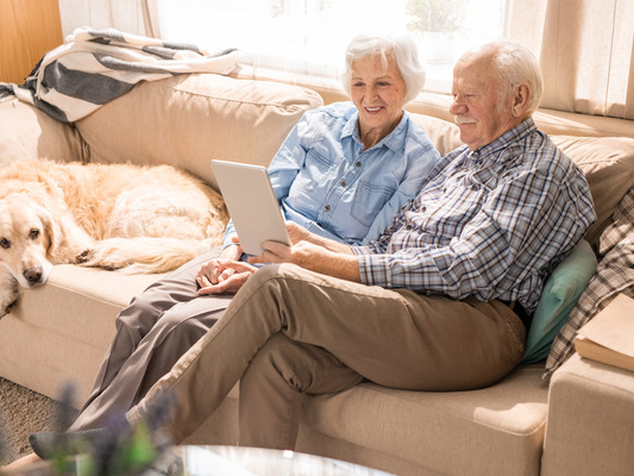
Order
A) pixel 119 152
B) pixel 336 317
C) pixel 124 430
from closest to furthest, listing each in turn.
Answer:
pixel 124 430 < pixel 336 317 < pixel 119 152

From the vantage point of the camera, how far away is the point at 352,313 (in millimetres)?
1771

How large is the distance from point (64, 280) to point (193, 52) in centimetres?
117

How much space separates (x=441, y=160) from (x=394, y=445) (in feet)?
2.72

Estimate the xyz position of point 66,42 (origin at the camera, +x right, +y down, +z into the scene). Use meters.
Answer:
(-1.01, -0.79, 3.14)

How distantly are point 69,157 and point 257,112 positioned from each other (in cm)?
86

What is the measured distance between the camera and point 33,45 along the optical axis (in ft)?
11.5

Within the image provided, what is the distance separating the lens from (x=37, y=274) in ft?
7.67

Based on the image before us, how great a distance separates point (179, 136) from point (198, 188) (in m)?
0.27

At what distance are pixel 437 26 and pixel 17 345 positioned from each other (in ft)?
5.73

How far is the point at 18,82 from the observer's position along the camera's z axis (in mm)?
3502

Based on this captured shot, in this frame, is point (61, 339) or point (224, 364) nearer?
point (224, 364)

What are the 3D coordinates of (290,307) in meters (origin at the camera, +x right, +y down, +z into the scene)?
(-0.06, 0.16, 1.76)

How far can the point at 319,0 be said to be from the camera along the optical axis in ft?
9.42

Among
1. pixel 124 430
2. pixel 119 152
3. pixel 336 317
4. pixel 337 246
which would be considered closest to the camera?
pixel 124 430

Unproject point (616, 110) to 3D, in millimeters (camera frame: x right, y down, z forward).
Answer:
(917, -391, 2413)

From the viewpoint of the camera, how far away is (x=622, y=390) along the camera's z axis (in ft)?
4.92

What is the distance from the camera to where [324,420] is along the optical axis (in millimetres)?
1843

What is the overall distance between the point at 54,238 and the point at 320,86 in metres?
1.13

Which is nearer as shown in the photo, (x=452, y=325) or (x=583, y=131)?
(x=452, y=325)

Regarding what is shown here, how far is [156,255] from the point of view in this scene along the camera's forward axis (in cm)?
239

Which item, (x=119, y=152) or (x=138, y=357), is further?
(x=119, y=152)

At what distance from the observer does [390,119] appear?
2279 millimetres
